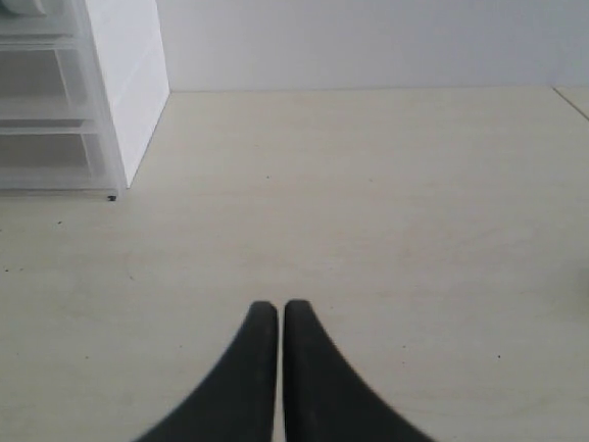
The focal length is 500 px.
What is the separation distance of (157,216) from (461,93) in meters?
0.437

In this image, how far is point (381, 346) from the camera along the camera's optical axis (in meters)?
0.336

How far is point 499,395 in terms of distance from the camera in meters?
0.308

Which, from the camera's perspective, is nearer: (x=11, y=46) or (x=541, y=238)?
(x=11, y=46)

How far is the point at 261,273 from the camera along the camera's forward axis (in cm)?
39.1

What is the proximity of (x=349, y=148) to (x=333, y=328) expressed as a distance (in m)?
0.254

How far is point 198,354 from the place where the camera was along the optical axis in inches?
12.99

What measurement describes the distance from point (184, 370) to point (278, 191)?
20.8 cm

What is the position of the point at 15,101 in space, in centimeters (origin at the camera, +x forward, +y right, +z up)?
(42.2, -23.6, 10.1)

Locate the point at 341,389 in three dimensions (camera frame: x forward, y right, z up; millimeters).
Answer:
(81, 7, -26)

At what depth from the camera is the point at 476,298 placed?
37.0cm

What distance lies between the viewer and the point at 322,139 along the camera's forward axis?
1.854ft

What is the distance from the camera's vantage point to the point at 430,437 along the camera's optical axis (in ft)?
0.943

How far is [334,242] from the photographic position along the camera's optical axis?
420 millimetres

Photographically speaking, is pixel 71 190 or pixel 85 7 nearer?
pixel 85 7

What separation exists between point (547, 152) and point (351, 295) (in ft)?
1.014

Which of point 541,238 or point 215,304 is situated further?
point 541,238

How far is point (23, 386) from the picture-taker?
311 millimetres

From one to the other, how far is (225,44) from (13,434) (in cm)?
48.4

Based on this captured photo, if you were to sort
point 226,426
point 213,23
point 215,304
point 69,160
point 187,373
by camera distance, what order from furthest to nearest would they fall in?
point 213,23 → point 69,160 → point 215,304 → point 187,373 → point 226,426

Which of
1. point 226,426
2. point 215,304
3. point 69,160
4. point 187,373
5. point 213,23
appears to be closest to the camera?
point 226,426

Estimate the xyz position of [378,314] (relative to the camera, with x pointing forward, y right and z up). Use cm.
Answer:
(35.7, 5.9, -6.6)

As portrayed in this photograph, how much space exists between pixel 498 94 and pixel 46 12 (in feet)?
1.760
